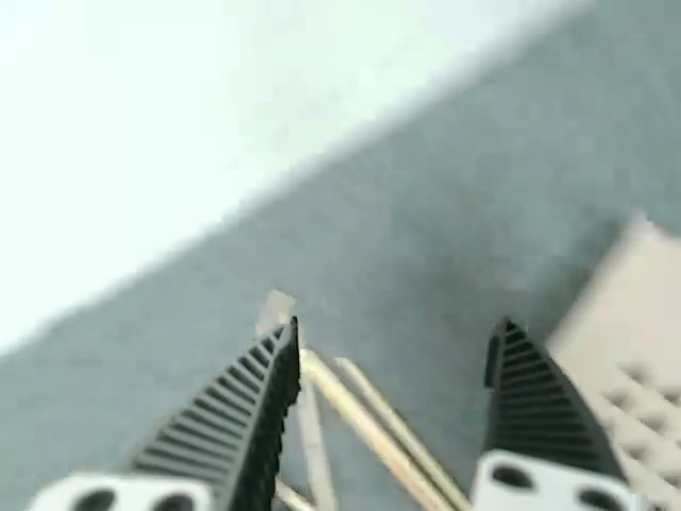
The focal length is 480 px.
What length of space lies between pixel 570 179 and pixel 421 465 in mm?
222

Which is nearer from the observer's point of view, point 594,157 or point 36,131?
point 36,131

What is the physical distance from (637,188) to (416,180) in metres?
0.152

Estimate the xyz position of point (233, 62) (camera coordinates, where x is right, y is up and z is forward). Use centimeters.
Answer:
(-6.7, 12.3, 30.6)

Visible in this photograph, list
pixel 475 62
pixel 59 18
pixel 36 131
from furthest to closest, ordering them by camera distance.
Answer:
pixel 475 62, pixel 36 131, pixel 59 18

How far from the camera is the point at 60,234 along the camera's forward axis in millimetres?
346

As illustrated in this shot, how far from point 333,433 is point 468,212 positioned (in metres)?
0.181

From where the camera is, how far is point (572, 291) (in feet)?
1.023

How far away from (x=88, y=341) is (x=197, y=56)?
22.9cm

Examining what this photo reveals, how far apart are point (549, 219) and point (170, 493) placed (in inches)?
12.65

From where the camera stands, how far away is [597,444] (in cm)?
8.1

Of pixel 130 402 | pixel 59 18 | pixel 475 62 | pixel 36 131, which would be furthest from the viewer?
pixel 475 62

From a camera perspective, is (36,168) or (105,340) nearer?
(36,168)

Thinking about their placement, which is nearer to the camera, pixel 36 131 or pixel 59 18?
pixel 59 18

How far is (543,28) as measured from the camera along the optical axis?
409 mm

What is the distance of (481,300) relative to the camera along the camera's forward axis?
1.052 ft

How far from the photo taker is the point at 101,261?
1.258 ft

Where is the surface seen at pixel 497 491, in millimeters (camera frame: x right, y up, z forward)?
(23, -34, 70)

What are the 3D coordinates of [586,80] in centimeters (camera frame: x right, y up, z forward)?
(19.5, 13.8, 37.8)

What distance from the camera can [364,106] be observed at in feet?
1.254

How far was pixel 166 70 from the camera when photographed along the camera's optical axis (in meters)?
0.292

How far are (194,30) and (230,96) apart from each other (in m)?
0.051

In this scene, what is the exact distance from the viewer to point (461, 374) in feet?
0.995
